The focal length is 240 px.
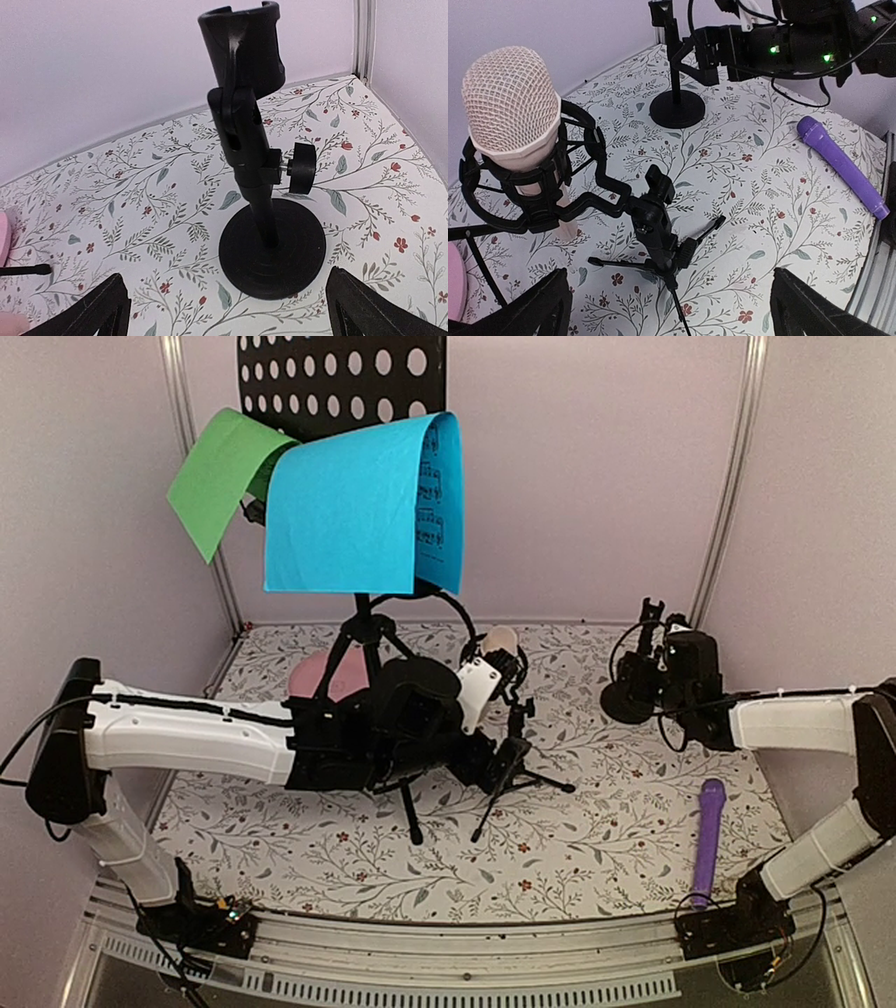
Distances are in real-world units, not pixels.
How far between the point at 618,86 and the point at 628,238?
1.254ft

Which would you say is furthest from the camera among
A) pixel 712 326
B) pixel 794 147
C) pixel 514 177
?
pixel 794 147

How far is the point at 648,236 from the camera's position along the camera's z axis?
136mm

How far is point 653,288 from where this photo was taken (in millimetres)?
275

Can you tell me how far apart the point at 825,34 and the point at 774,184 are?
0.807 feet

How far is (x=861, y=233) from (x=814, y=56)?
286 mm

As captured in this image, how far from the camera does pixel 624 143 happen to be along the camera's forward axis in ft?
1.42

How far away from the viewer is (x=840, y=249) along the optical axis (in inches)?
10.98

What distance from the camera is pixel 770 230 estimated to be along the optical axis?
1.023ft

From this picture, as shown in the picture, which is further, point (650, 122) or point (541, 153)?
point (650, 122)

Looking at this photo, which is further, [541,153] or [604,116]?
[604,116]

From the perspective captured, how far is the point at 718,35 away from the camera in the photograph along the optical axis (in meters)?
0.22

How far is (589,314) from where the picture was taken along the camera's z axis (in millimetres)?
255

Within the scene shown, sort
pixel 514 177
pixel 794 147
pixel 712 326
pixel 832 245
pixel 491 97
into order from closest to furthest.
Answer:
pixel 491 97 → pixel 514 177 → pixel 712 326 → pixel 832 245 → pixel 794 147

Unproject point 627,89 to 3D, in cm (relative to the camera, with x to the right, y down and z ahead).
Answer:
(-10.4, -18.5, 53.9)

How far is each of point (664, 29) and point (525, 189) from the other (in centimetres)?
33.1

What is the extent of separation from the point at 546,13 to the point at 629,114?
31.9 centimetres

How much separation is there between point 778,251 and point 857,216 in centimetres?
16.2

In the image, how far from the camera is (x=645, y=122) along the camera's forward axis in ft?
1.51

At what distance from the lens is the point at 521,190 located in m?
0.12

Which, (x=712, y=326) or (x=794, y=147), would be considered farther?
(x=794, y=147)

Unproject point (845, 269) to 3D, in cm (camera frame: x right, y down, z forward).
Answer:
(24.8, 14.5, 26.0)

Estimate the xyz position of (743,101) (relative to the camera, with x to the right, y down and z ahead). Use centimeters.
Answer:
(15.3, -14.3, 48.7)
